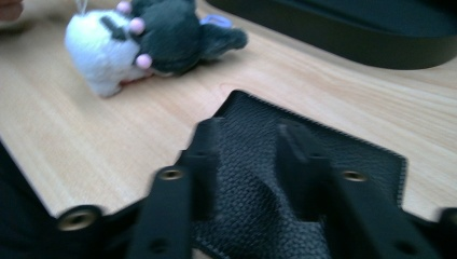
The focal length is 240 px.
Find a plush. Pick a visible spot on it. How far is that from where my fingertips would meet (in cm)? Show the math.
Where the fingertips would meet: pixel (246, 143), depth: about 11.2 cm
Plush: pixel (141, 40), depth: about 16.6 cm
Ahead = object depth - fingertip depth = 16.6 - 11.2 = 5.4 cm
Right of the fingertips: about -7.0 cm
Down from the fingertips: about -7.0 cm
Straight-line distance = sqrt(ahead^2 + right^2 + down^2) = sqrt(5.4^2 + (-7.0)^2 + (-7.0)^2) = 11.3 cm
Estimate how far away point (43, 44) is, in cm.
23.4
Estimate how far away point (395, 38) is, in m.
0.171
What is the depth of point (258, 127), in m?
0.150
